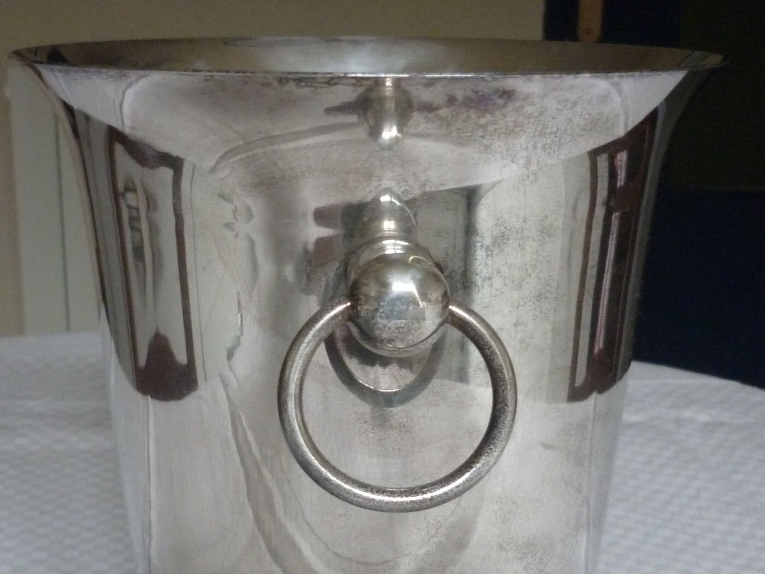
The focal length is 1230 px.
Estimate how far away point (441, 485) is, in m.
0.274
